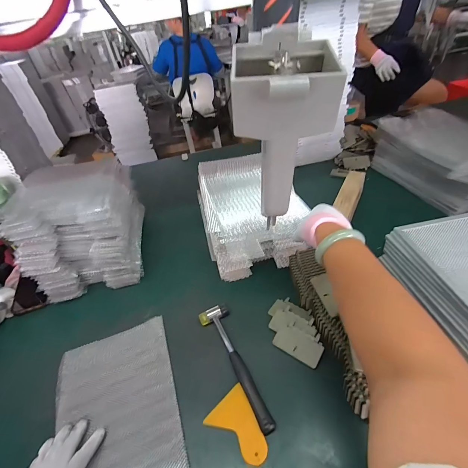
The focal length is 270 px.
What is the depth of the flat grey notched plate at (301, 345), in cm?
49.8
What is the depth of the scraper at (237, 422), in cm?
41.8
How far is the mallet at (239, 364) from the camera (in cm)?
49.0
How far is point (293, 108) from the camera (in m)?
0.16
